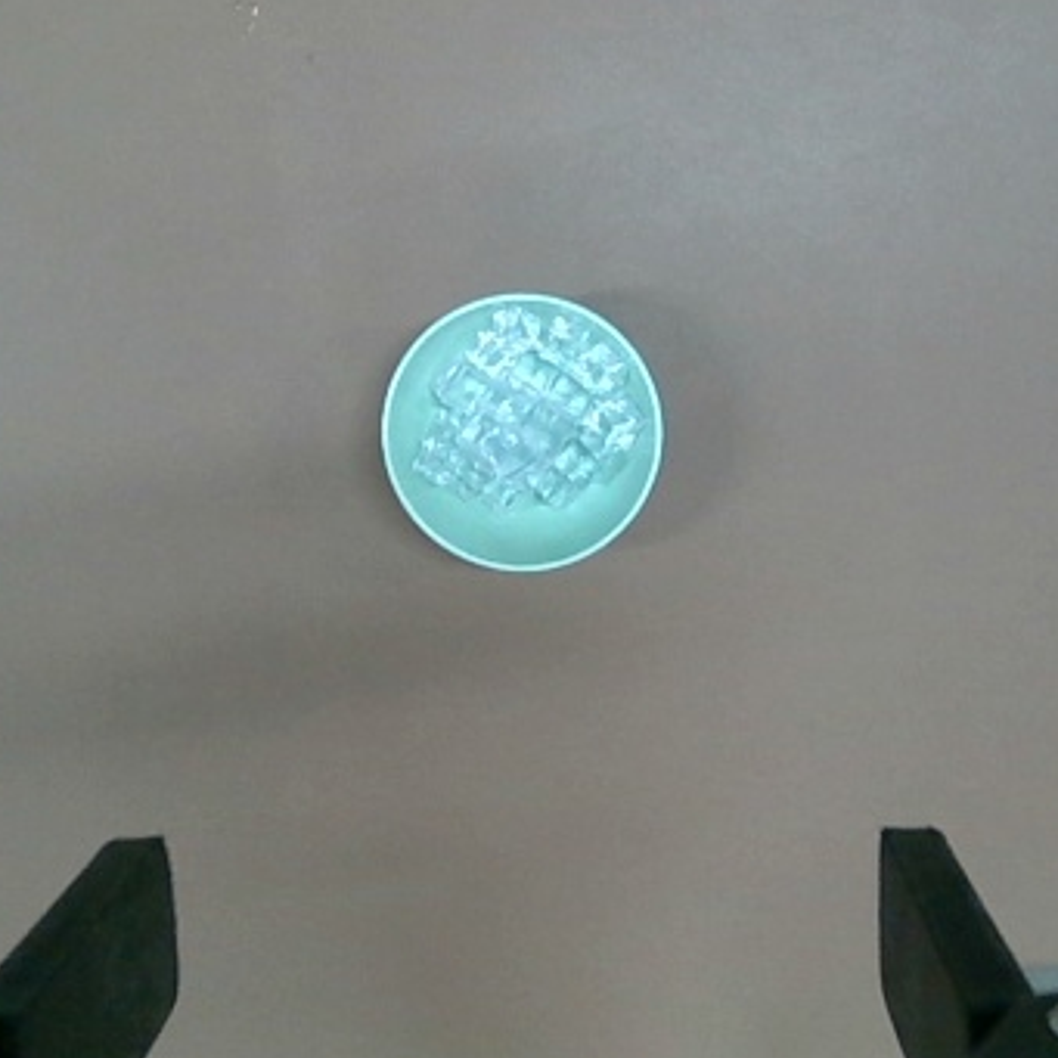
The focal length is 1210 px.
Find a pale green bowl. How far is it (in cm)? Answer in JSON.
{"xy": [532, 538], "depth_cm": 59.8}
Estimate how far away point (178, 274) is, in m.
0.616
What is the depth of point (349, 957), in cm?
66.2
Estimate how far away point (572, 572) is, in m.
0.635
